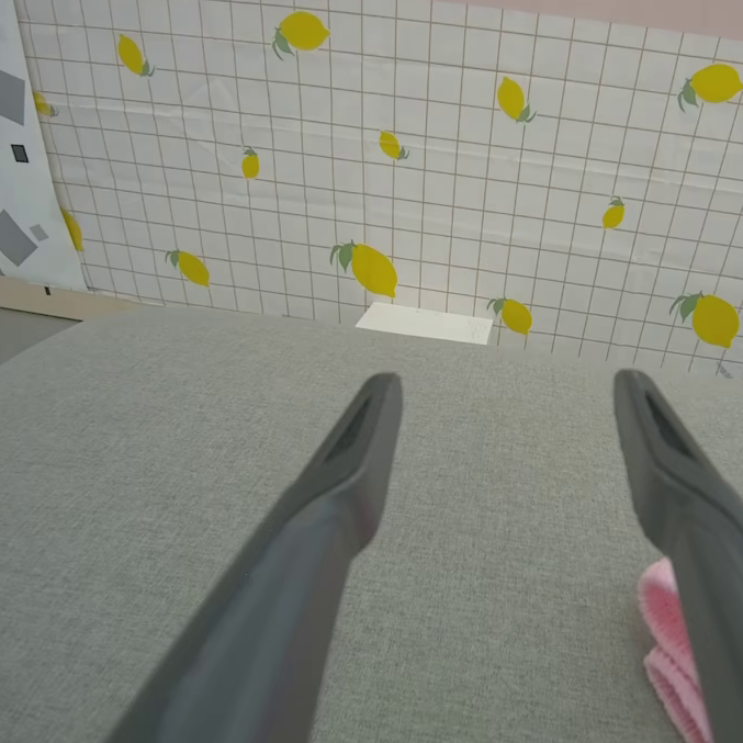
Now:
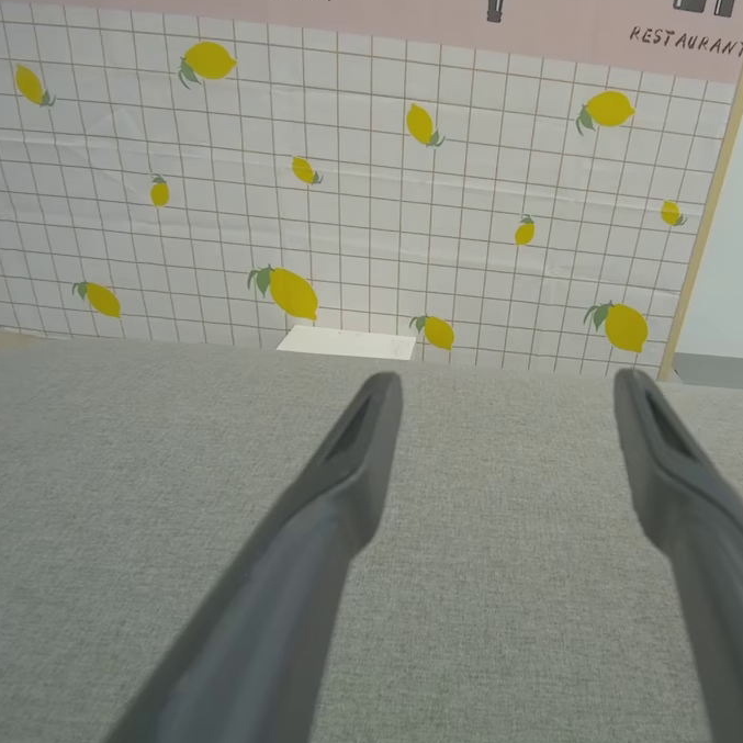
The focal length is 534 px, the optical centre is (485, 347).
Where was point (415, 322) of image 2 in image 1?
[493, 304]
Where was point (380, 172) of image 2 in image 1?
[467, 149]
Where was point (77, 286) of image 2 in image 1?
[169, 255]
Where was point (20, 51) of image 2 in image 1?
[123, 21]
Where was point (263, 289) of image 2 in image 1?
[345, 264]
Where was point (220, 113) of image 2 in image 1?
[311, 85]
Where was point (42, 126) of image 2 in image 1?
[141, 96]
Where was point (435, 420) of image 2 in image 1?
[535, 416]
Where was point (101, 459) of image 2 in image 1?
[201, 435]
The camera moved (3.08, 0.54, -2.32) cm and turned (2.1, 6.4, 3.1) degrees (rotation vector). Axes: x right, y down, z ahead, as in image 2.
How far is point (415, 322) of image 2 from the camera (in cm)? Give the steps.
Same point in image 1: (493, 304)
Lens distortion: small
Without the rotation = (493, 304) rotated by (-2.1, -6.4, -3.1) degrees = (431, 325)
Parallax in x = 431 - 415 = 16 px
Pixels from centre = 431 - 485 = -54 px
Depth = (focal length * move right - pixels from centre * move ahead) / parallax = (534 * 3.08 - (-54) * (-2.32)) / 16 = (1644.72 - 125.28) / 16 = 1519.44 / 16 = 95.0 cm
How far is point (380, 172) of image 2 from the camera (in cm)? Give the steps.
Same point in image 1: (467, 149)
Lens distortion: small
Without the rotation = (467, 149) rotated by (-2.1, -6.4, -3.1) degrees = (397, 172)
Parallax in x = 397 - 380 = 17 px
Pixels from centre = 397 - 485 = -88 px
Depth = (focal length * move right - pixels from centre * move ahead) / parallax = (534 * 3.08 - (-88) * (-2.32)) / 17 = (1644.72 - 204.16) / 17 = 1440.56 / 17 = 84.7 cm
